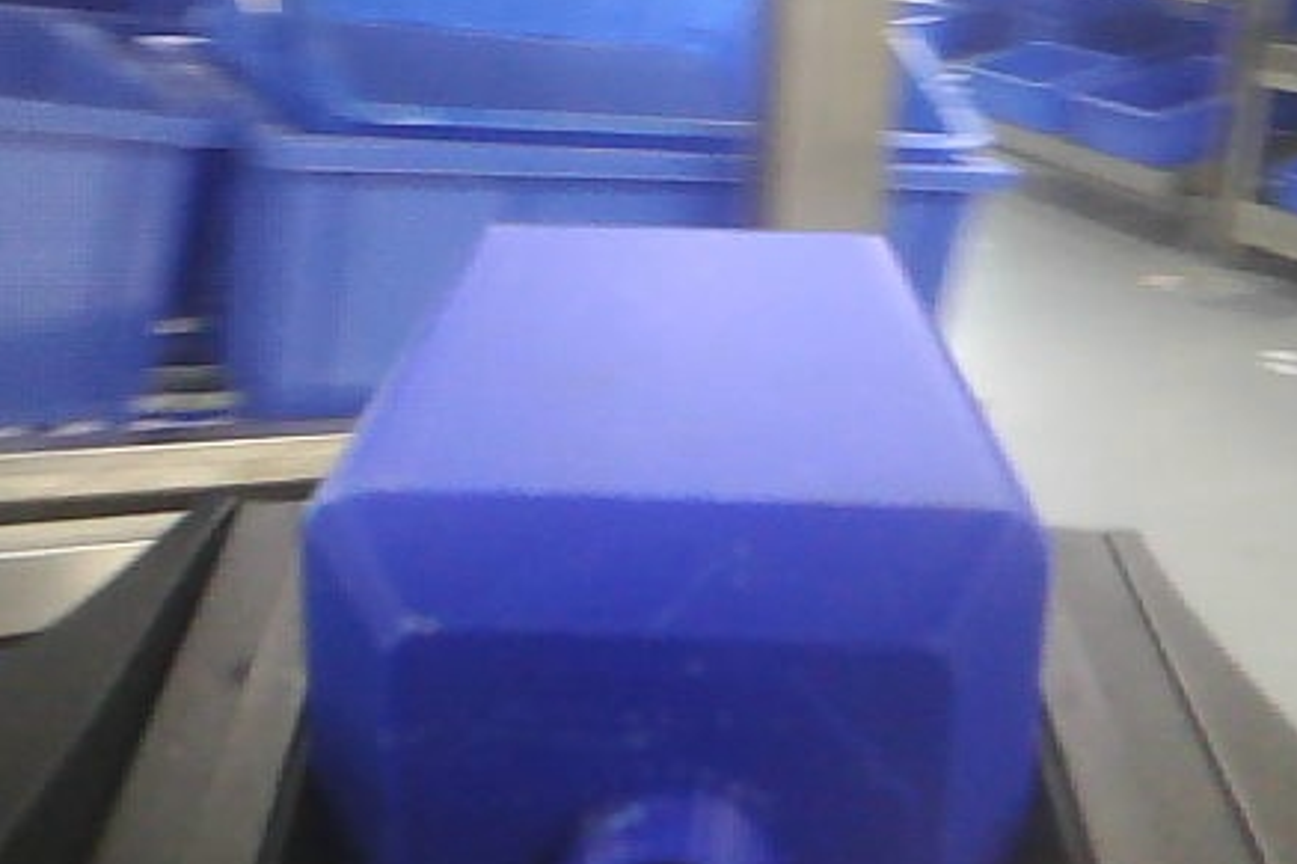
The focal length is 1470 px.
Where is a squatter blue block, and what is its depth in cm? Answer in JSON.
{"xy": [678, 541], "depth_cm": 7.8}
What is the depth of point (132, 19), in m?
1.034
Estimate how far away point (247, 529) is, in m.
0.106
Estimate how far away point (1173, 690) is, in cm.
8.9
